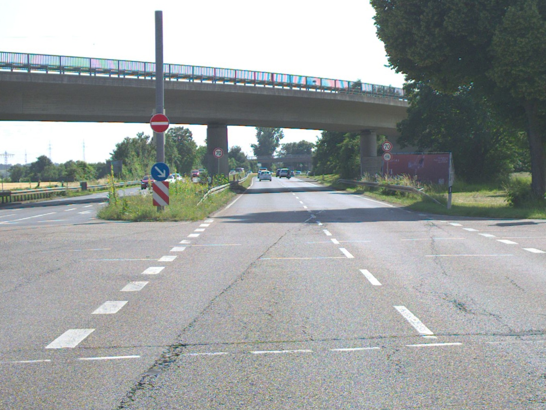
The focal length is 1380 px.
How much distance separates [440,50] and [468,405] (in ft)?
144

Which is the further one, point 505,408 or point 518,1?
point 518,1

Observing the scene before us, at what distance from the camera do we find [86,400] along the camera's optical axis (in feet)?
30.0

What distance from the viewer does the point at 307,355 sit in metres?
11.4

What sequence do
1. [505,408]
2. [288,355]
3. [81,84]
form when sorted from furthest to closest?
[81,84] > [288,355] > [505,408]

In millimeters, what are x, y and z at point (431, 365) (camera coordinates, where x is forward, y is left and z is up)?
(10928, -1254, -1266)

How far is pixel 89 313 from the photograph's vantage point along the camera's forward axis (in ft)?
48.7

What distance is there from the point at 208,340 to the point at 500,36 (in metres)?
40.8

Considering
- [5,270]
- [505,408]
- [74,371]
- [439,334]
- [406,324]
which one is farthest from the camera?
[5,270]

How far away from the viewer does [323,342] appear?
40.2ft

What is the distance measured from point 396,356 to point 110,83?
68.4 metres

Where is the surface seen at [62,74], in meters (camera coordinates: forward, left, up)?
(73.71, 11.23, 6.90)

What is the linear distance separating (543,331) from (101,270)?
975cm

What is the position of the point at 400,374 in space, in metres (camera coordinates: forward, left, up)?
(10.28, -0.95, -1.25)

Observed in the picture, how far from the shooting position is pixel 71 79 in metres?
74.2

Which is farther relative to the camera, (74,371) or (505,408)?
(74,371)

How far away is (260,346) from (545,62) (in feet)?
129

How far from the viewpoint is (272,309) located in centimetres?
1526

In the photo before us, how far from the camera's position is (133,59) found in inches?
3106

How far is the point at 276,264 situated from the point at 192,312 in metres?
7.53

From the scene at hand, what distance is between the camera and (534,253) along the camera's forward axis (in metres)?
24.9

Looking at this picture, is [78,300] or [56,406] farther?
[78,300]

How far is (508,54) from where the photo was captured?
50867 millimetres
